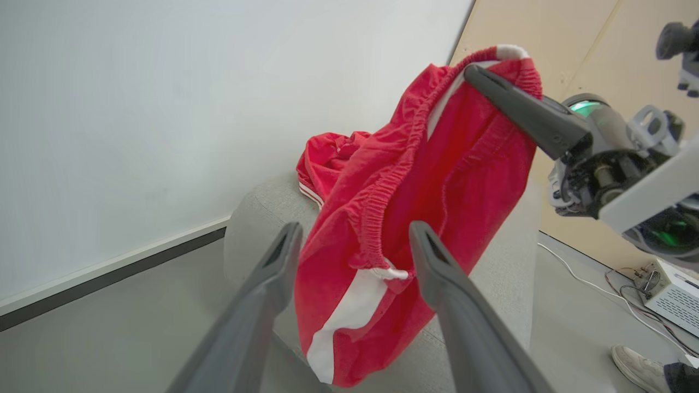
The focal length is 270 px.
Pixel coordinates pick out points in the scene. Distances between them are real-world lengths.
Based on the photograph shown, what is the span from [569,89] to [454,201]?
59.53 inches

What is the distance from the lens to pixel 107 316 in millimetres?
549

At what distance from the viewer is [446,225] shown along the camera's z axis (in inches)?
8.78

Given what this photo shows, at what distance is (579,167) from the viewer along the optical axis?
16.9 cm

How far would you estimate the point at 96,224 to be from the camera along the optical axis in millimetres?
524

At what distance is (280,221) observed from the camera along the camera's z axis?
0.461 meters

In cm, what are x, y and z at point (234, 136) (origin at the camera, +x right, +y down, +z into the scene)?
(-29.6, -18.5, 68.1)

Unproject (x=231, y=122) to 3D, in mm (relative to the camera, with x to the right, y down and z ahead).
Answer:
(-292, -213, 655)

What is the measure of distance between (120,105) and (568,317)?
149.3 cm

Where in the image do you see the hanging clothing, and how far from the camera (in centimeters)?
(415,180), 22.0 centimeters

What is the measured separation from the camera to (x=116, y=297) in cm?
58.8

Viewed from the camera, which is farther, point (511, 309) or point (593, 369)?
point (593, 369)

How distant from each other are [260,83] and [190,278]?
20.90 inches

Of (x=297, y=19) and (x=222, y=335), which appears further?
(x=297, y=19)

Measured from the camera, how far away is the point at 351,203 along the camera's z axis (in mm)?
203

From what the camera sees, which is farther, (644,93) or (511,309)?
(644,93)

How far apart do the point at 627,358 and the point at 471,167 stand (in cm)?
113.5

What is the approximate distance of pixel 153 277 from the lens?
655 millimetres
